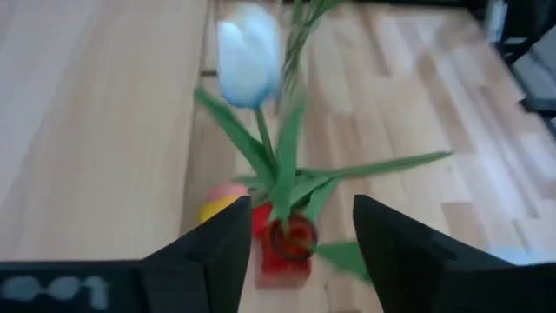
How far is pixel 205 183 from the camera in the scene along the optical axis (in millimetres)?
347

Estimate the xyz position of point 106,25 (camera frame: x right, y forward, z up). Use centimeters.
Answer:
(-16.2, 26.0, 12.4)

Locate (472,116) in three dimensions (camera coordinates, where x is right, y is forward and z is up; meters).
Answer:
(0.309, 0.447, 0.068)

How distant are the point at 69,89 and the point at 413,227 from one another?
0.847 feet

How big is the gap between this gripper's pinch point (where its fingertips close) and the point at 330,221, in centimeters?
24.0

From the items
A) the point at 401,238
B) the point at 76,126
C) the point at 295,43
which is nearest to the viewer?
the point at 401,238

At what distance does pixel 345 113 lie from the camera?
426 mm

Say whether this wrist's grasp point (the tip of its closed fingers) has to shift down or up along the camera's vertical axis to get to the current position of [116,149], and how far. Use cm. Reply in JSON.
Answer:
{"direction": "up", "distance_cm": 2.6}

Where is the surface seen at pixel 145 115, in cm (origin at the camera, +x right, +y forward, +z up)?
(-10.2, 21.4, 3.3)

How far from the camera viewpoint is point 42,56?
23.3cm

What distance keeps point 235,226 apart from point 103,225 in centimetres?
13.4

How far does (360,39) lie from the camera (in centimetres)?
51.9

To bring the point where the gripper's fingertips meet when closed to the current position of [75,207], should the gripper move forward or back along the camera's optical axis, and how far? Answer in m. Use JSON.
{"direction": "forward", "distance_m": 0.065}

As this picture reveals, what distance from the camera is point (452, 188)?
0.38 m

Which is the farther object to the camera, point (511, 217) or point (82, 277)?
point (511, 217)

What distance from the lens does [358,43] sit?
51.2 centimetres

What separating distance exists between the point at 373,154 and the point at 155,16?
30.9cm

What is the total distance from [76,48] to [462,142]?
49.0 centimetres

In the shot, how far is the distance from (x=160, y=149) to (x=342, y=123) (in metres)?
0.28

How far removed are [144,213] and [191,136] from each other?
66 mm

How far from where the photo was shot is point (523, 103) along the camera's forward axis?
47.1 cm

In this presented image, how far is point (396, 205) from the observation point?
0.36 m

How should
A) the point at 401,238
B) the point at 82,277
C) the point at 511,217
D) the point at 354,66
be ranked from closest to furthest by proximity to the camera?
the point at 82,277 → the point at 401,238 → the point at 511,217 → the point at 354,66

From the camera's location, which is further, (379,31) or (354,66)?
(379,31)

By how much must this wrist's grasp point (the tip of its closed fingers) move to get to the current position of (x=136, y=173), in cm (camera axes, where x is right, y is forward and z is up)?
(-10.7, 8.0, 0.9)

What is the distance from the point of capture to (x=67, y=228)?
0.550ft

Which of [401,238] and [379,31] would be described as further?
[379,31]
